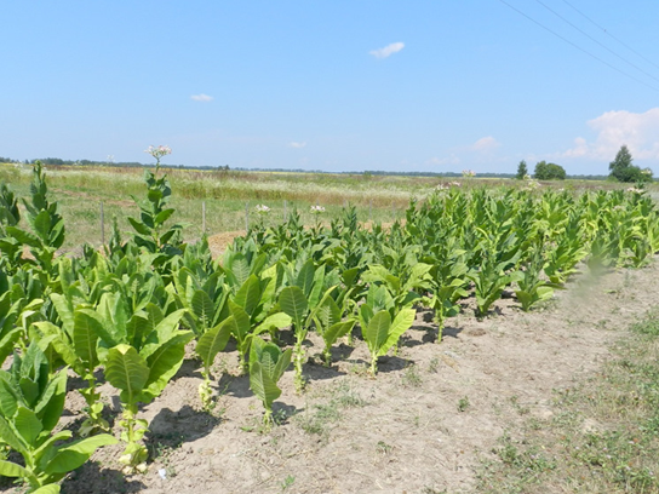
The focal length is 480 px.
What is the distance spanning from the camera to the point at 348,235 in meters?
6.53

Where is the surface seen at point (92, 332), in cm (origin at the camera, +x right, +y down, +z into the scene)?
(-141, 51, 277)

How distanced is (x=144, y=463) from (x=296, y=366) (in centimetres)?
140

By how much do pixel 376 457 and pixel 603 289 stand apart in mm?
6411

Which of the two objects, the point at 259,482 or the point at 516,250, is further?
the point at 516,250

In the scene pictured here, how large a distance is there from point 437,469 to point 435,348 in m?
2.12

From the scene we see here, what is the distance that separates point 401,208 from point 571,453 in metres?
23.4

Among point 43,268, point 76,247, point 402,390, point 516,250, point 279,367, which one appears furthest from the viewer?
point 76,247

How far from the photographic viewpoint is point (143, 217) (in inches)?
199

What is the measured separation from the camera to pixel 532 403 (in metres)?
3.94

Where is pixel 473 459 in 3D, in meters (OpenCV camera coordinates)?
(0.90, 1.34, 3.10)

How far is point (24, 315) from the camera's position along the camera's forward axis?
3.21 metres

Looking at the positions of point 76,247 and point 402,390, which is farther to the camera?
point 76,247

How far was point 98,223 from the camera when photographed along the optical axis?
15403 mm

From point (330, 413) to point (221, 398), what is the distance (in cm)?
83

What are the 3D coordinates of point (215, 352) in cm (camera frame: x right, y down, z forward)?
(-82, 76, 336)

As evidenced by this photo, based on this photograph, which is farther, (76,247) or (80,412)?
(76,247)

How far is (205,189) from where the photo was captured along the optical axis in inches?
1112

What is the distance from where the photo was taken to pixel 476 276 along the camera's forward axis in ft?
19.4

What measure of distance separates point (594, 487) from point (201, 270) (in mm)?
3040

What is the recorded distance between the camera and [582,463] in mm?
3155

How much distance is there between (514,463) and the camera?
308 centimetres

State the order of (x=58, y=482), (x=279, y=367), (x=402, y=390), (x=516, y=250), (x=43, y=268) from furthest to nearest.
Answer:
1. (x=516, y=250)
2. (x=43, y=268)
3. (x=402, y=390)
4. (x=279, y=367)
5. (x=58, y=482)
